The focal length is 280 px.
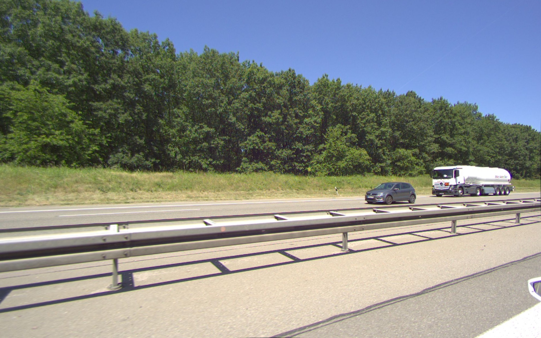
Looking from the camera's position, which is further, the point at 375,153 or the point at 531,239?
the point at 375,153

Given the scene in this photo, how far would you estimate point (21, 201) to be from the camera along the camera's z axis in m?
17.6

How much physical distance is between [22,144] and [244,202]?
872 inches

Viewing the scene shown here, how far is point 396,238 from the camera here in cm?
652

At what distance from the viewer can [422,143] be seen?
2416 inches

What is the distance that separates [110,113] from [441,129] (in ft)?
214

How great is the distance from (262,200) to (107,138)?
21545mm

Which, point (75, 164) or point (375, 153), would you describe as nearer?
point (75, 164)

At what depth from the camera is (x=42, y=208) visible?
46.8 ft

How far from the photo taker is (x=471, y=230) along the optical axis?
7.80 m

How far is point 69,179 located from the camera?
20.7 meters

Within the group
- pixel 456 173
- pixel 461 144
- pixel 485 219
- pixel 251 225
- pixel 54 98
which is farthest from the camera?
pixel 461 144

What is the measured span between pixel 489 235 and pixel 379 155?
170 ft

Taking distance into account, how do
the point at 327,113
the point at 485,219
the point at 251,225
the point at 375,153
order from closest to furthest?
the point at 251,225 < the point at 485,219 < the point at 327,113 < the point at 375,153

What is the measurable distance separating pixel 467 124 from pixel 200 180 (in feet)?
232

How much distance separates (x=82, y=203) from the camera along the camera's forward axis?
694 inches

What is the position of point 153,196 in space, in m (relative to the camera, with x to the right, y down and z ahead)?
(-9.34, 1.91, 21.73)

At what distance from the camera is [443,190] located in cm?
3064

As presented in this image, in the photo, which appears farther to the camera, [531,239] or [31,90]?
[31,90]

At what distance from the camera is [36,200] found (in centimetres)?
1786

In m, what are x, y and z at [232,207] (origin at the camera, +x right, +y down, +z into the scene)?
(-2.11, 1.84, 14.70)

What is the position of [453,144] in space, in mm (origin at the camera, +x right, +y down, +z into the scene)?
(43370, -6047, 66519)

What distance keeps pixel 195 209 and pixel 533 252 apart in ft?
37.8
